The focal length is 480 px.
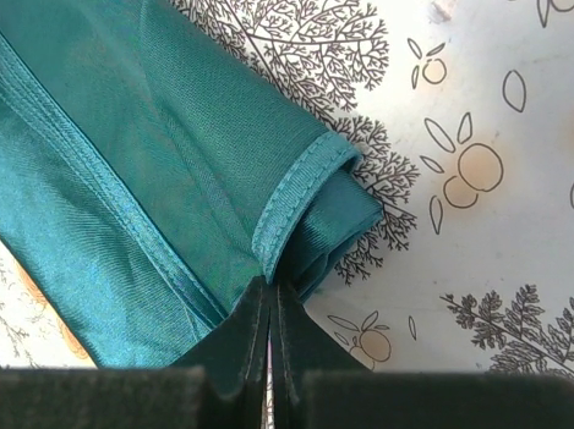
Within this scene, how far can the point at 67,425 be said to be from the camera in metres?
0.031

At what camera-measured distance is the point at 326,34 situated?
12.4 centimetres

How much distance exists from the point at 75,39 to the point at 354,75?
11.2 cm

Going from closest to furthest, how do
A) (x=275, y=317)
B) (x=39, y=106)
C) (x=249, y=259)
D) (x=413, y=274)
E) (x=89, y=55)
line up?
(x=275, y=317), (x=413, y=274), (x=249, y=259), (x=89, y=55), (x=39, y=106)

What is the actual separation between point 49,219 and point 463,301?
0.175 m

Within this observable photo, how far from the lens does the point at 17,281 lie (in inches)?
10.41

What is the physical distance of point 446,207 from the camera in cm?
11.8

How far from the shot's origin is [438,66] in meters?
0.111

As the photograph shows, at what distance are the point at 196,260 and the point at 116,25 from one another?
0.083m

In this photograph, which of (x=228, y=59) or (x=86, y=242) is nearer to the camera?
(x=228, y=59)

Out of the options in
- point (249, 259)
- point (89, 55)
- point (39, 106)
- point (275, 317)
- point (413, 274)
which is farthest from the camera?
point (39, 106)

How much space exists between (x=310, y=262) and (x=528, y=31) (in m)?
0.071

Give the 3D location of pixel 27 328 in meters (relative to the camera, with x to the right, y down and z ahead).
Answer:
(-0.151, 0.066, 0.273)

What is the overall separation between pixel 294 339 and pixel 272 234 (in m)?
0.038

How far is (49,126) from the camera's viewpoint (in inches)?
7.81

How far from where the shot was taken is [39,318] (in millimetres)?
261

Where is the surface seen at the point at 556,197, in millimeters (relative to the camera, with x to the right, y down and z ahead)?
(58, -4, 104)

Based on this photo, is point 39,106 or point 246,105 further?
point 39,106

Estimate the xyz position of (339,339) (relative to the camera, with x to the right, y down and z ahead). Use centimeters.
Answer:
(1.6, 3.8, 14.7)

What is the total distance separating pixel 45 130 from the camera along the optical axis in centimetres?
20.2

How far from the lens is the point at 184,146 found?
0.504 ft

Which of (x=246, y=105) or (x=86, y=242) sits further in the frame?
(x=86, y=242)
